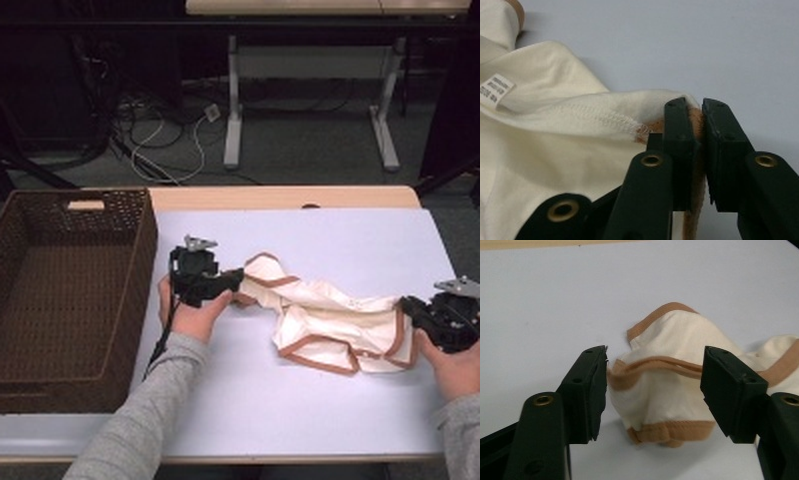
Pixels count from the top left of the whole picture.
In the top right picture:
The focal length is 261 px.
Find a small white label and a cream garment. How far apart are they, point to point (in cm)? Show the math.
Small white label: pixel (493, 88), depth ≈ 18.1 cm
Cream garment: pixel (544, 141), depth ≈ 16.3 cm
Offset in the image plane ≈ 5.6 cm
Depth offset = 18.1 - 16.3 = 1.8 cm
Total distance = sqrt(offset in the image plane^2 + depth offset^2) = sqrt(5.6^2 + 1.8^2) = 5.9 cm
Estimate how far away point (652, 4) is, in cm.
27.8
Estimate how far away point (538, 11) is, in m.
0.294
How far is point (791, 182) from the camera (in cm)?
6.2
